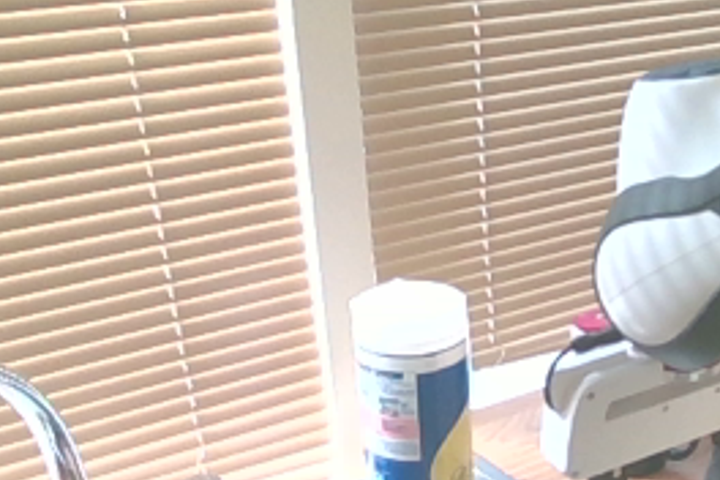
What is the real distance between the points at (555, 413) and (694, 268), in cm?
20.1
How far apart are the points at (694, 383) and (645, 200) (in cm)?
21.7
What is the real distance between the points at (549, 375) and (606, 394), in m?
0.040
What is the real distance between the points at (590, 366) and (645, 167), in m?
0.132
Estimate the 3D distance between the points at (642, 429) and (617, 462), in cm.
2.7
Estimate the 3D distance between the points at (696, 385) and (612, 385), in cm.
7.5
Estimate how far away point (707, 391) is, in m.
0.736
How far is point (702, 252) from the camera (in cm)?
51.7
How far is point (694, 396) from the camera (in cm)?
73.2
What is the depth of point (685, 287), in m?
0.527
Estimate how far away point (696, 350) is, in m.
0.543
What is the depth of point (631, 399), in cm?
70.9
